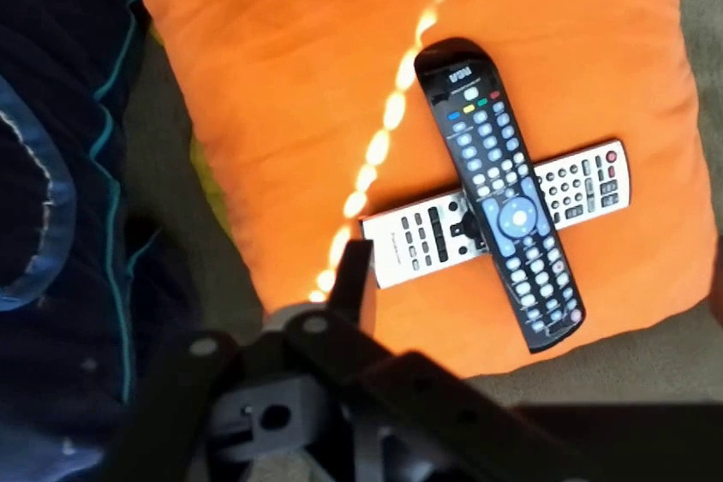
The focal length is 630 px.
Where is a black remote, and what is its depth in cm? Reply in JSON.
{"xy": [453, 65], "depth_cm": 37.0}
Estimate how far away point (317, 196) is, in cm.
41.0
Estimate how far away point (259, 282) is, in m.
0.45
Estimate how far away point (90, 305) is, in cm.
38.6
